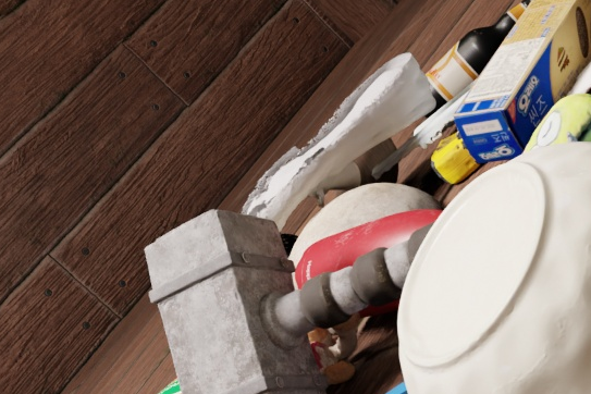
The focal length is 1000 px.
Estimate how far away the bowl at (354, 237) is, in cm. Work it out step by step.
Endpoints: (290, 258), (429, 194)
True size ≈ 14.6 cm
Apparent size = √((429 - 290)² + (258 - 194)²) = 153 px
Depth = focal length · true size / apparent size = 1000 · 14.6 / 153 = 95.4 cm
